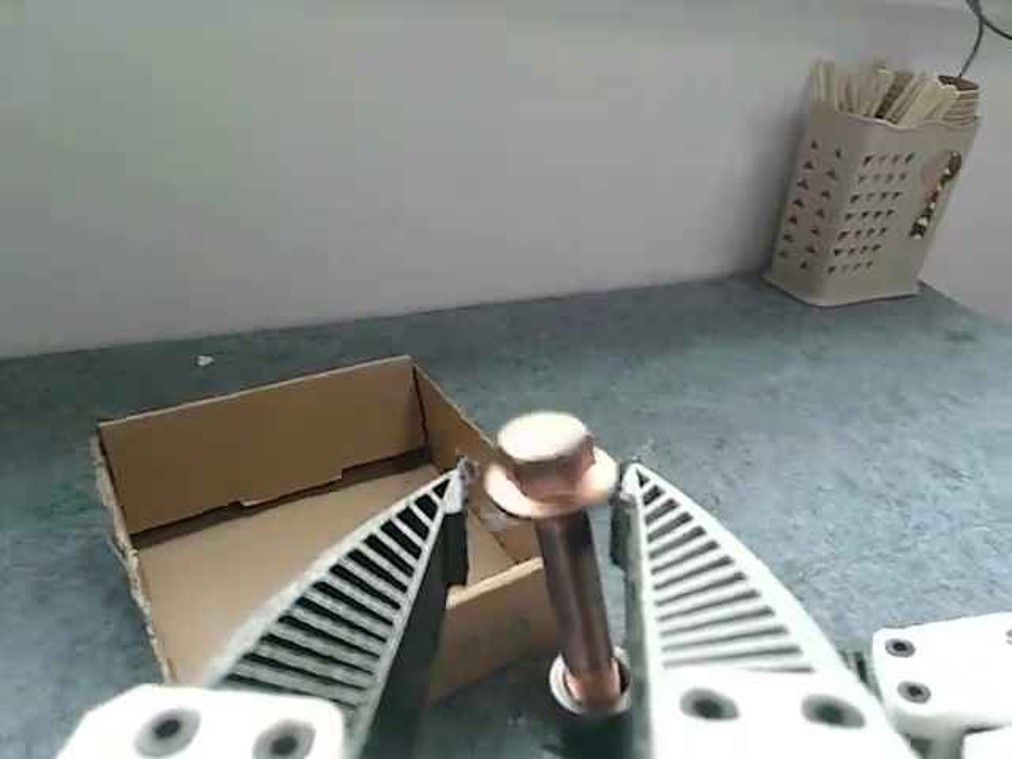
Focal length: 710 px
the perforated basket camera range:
23.1 inches
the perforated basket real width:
5.6 inches
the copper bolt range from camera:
4.3 inches
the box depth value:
13.2 inches
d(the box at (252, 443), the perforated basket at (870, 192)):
20.5 inches
